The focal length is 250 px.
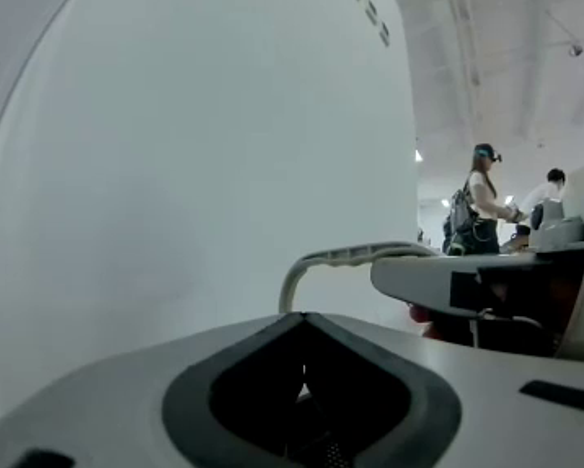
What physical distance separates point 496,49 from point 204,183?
4.267 m

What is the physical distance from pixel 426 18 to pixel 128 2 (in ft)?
11.831

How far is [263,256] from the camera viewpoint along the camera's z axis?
1.102ft

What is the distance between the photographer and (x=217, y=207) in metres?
0.278

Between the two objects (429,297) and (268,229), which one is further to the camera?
(268,229)

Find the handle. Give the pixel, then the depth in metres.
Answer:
(343,260), 0.206 metres

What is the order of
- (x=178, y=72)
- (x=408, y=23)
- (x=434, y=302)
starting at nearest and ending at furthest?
(x=434, y=302) → (x=178, y=72) → (x=408, y=23)

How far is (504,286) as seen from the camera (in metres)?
0.100

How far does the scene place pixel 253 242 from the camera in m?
0.322

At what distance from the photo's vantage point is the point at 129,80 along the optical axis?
7.22 inches

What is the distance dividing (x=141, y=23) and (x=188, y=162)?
161 millimetres

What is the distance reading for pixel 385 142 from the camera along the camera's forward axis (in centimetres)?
71.1

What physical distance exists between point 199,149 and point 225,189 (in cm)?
5.7

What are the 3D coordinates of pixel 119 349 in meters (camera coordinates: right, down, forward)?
(-0.157, 0.112, 0.198)

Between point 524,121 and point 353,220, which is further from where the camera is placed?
point 524,121

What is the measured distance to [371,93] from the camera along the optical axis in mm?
627

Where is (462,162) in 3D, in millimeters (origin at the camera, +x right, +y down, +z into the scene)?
(4151, -1627, 5073)

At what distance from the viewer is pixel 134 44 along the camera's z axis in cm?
17.8
